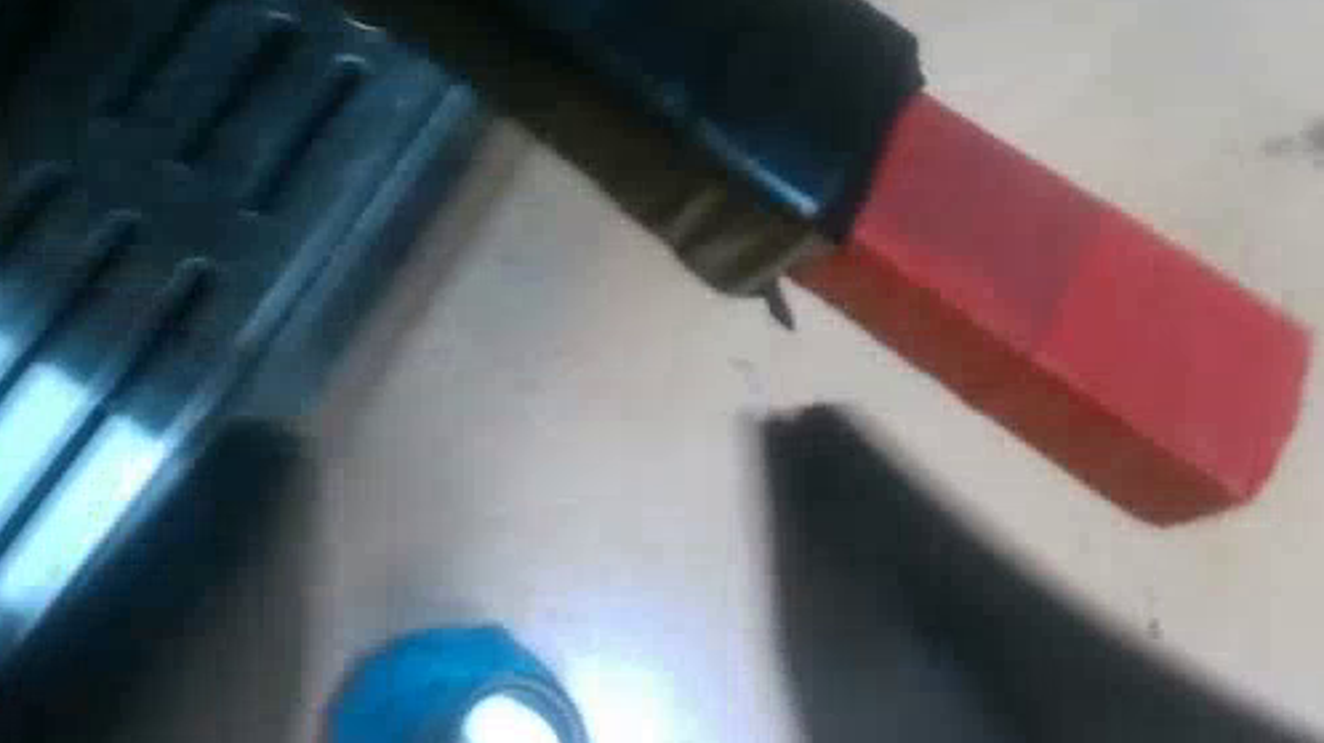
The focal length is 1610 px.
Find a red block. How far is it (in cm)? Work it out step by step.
Position in the image: (1120, 355)
Endpoints: (872, 192), (1274, 457)
Size in the image = √((1274 − 872)² + (457 − 192)²) = 481 px
Real size ≈ 4.5 cm
Depth = focal length × real size ÷ size in the image = 1610 × 4.5 ÷ 481 = 15.1 cm
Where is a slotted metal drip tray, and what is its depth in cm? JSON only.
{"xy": [137, 190], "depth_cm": 28.9}
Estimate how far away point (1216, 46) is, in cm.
38.9
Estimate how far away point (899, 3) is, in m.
0.39
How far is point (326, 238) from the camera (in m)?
0.29
